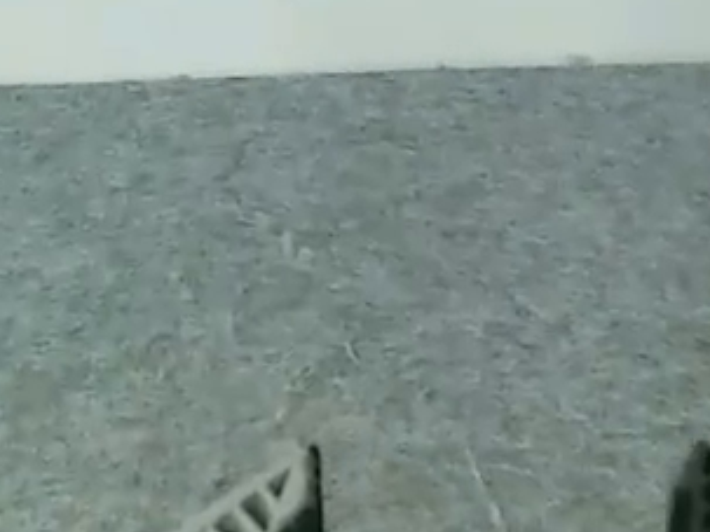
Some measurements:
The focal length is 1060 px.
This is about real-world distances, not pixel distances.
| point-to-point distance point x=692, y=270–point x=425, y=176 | 10.6 centimetres. |
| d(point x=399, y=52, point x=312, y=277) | 17.3 centimetres. |
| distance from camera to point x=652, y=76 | 44.5 centimetres. |
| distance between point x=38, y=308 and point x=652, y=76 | 26.3 centimetres. |
